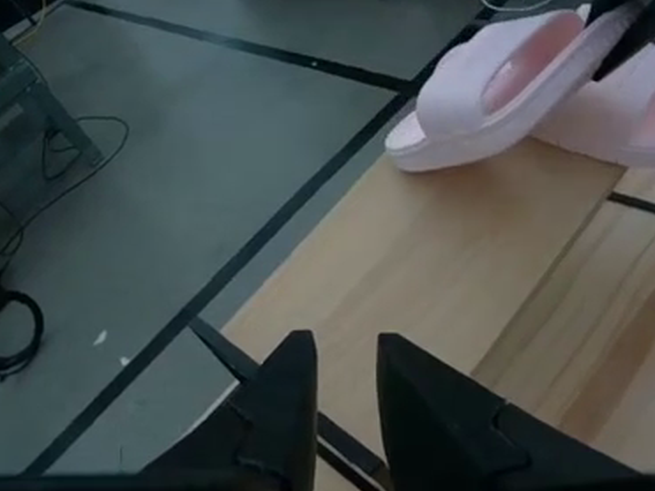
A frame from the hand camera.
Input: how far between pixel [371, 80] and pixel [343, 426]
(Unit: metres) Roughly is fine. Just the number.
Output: 2.26
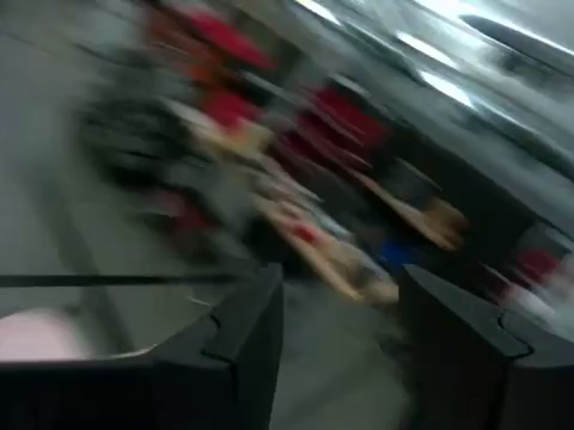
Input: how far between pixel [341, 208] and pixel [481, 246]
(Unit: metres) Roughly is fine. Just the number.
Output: 1.76
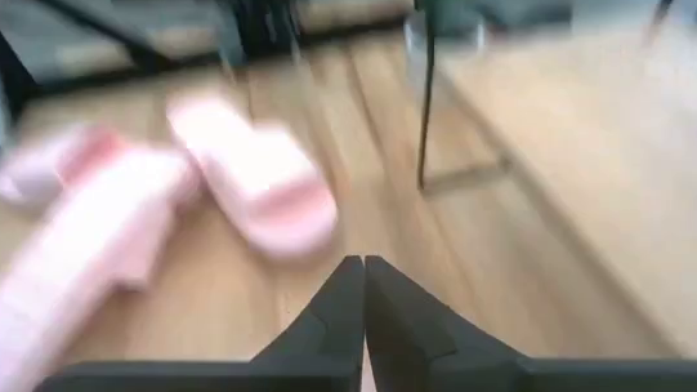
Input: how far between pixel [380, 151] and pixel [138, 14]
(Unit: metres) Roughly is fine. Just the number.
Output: 0.62
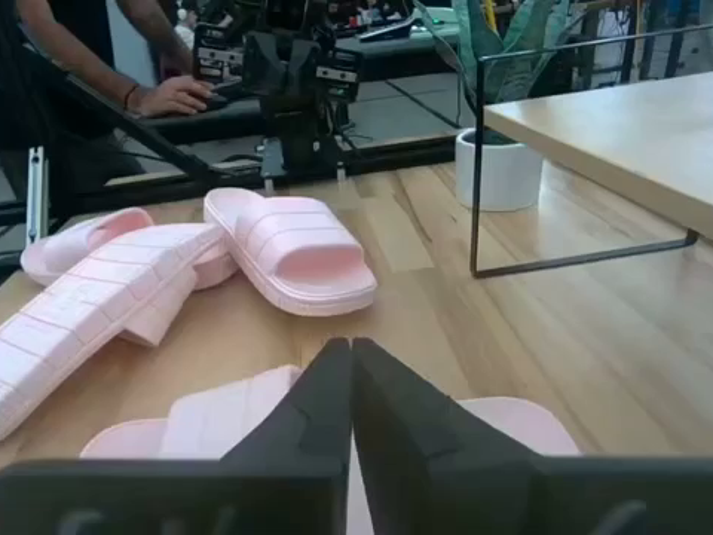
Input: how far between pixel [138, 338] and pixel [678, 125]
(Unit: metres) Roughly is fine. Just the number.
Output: 0.38
